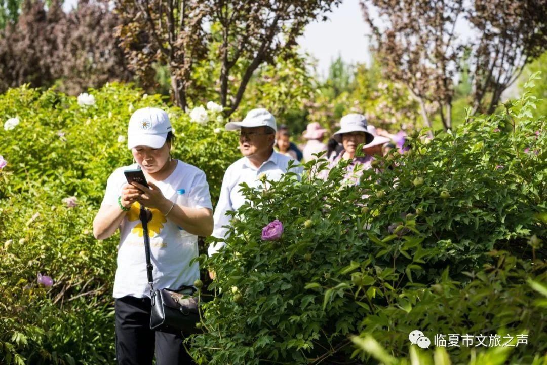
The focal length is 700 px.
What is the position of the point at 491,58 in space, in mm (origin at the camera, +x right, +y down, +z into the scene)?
(3135, -1780, 10086)

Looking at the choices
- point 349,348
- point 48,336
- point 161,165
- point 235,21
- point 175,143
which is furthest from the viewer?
point 235,21

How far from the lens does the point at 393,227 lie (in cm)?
252

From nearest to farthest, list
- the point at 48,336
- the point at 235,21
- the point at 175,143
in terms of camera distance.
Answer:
the point at 48,336, the point at 175,143, the point at 235,21

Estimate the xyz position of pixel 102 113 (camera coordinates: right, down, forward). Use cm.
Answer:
(-167, -67, 682)

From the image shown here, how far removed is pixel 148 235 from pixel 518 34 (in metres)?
7.71

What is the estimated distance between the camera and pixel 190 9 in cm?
700

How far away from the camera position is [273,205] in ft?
9.12

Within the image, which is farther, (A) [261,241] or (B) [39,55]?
(B) [39,55]

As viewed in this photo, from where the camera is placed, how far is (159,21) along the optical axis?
23.6ft

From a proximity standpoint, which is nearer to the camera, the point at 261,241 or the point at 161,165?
the point at 261,241

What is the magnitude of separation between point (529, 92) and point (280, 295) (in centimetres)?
140

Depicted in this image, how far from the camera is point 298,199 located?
2.77 metres

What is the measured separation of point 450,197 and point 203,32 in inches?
189

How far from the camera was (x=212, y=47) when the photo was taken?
36.8ft

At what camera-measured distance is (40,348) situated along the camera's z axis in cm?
451

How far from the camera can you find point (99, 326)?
17.3ft

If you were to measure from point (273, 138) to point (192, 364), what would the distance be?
72.8 inches

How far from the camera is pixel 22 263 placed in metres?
4.16

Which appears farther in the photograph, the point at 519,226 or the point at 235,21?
the point at 235,21

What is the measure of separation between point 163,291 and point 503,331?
6.44ft

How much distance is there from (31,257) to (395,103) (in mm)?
17252

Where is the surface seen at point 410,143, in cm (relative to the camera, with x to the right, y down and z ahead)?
(55, -16, 283)
